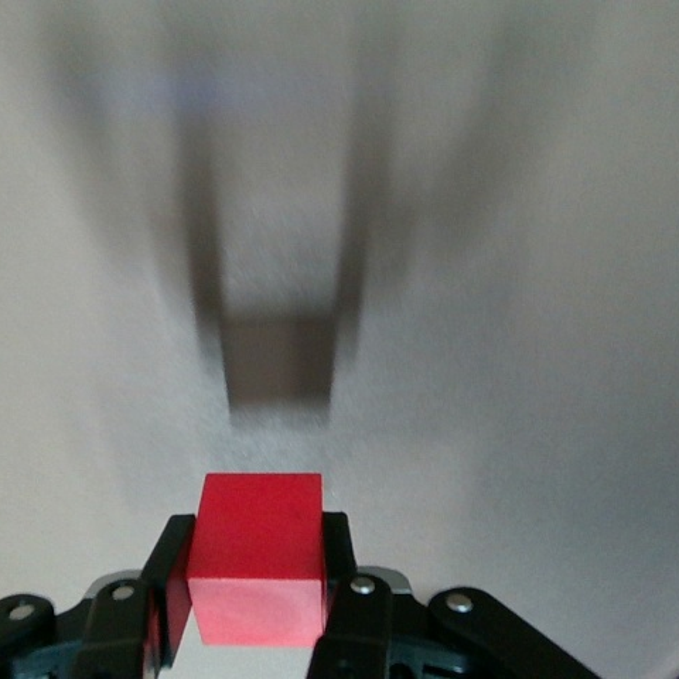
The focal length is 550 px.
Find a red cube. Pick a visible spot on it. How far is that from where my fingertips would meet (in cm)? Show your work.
Where the fingertips would meet: at (257, 541), depth ≈ 16.4 cm
Red cube: at (256, 555), depth ≈ 13.8 cm
Ahead = object depth − fingertip depth = 13.8 − 16.4 = -2.6 cm
Right of the fingertips ≈ 0.2 cm
Down from the fingertips ≈ -0.6 cm
Total distance = √(ahead² + right² + down²) = √((-2.6)² + 0.2² + (-0.6)²) = 2.7 cm
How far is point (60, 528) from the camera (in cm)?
24.0
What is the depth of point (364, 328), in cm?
18.1
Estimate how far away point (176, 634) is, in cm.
13.2
